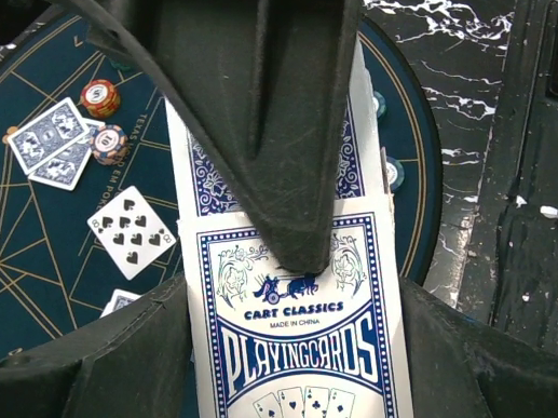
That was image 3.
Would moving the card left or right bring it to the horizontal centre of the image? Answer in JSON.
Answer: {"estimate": "right"}
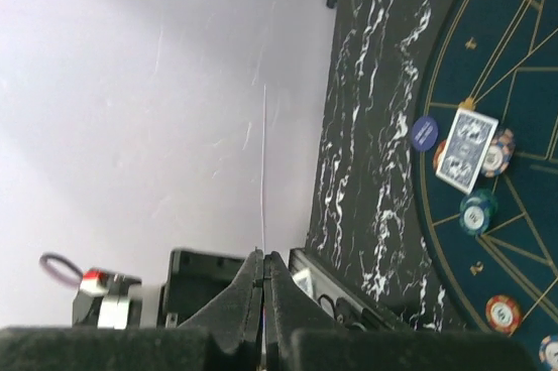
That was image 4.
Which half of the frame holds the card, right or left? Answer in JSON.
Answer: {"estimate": "right"}
